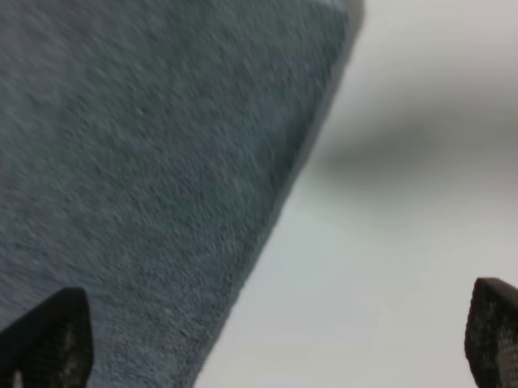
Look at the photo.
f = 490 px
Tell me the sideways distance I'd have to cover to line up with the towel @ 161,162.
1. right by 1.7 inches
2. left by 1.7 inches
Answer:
2.
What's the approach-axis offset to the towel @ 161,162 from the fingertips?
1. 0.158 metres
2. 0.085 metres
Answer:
2.
